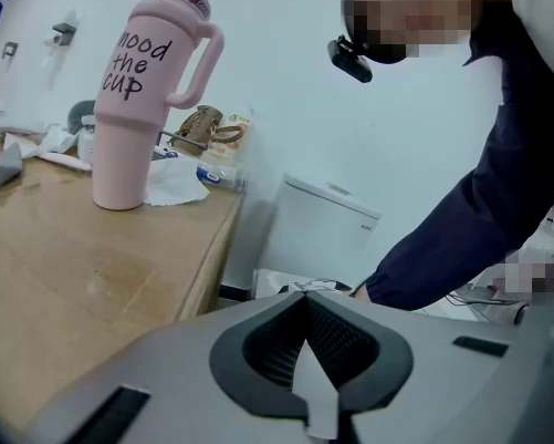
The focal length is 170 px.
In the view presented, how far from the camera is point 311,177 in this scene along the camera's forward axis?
640 millimetres

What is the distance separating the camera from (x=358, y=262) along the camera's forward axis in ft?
2.68

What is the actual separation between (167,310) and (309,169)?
0.63m

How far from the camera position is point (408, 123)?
1.805ft

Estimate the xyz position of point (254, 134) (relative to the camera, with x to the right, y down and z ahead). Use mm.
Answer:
(-88, -318, 571)

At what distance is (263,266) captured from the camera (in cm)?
54.2

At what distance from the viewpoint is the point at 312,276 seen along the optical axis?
1.880 feet

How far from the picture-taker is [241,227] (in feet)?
2.32

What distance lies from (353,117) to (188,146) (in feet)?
1.96

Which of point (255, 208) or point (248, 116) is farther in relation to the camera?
point (255, 208)

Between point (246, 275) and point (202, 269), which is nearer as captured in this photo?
point (202, 269)

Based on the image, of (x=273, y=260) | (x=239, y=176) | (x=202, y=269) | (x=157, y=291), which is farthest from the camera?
(x=273, y=260)

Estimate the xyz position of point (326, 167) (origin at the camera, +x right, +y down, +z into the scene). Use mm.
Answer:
(196, -219, 627)

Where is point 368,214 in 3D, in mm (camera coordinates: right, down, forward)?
(298, -24, 492)

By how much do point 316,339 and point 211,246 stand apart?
5.22 inches

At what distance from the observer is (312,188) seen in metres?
0.45

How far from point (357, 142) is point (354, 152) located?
0.146 ft

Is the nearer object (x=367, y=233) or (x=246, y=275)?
(x=367, y=233)

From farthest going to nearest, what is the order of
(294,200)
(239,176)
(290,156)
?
(290,156), (294,200), (239,176)

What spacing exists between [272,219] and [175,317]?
409 mm

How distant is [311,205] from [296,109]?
38.0 centimetres

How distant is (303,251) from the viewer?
53.0 cm

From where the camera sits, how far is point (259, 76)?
0.49 meters
